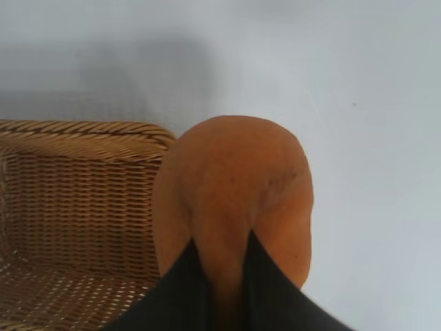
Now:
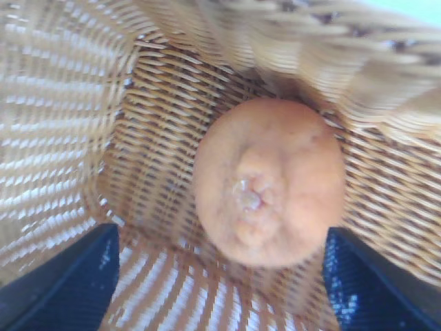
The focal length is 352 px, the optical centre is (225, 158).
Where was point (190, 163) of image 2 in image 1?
[49, 212]
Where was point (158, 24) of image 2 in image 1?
[1, 145]
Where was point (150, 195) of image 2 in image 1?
[36, 239]
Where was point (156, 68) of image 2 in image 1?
[16, 166]
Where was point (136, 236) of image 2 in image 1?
[34, 267]
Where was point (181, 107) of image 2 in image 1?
[35, 182]
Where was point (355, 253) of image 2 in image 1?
on the gripper
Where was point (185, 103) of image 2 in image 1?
[36, 179]
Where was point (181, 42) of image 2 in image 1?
[20, 149]
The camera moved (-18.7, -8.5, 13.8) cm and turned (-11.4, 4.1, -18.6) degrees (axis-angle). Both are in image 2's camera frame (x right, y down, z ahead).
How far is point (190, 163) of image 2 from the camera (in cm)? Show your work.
Match in image 1: (49, 212)
Lens distortion: small
With the camera's turn undone = (49, 212) rotated by (11.4, -4.1, 18.6) degrees = (19, 78)
Disparity in x = 19 - 190 = -171 px
Pixels from centre = 19 - 225 = -206 px
Depth = (focal length * move right - pixels from centre * move ahead) / disparity = (352 * (-18.7) - (-206) * 13.8) / (-171) = (-6582.4 - (-2842.8)) / (-171) = -3739.6 / (-171) = 21.9 cm
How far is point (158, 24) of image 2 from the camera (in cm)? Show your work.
Match in image 1: (1, 145)
Lens distortion: small
With the camera's turn undone = (1, 145) rotated by (11.4, -4.1, 18.6) degrees = (-19, -12)
Disparity in x = -19 - 158 = -177 px
Pixels from centre = -19 - 225 = -244 px
Depth = (focal length * move right - pixels from centre * move ahead) / disparity = (352 * (-18.7) - (-244) * 13.8) / (-177) = (-6582.4 - (-3367.2)) / (-177) = -3215.2 / (-177) = 18.2 cm
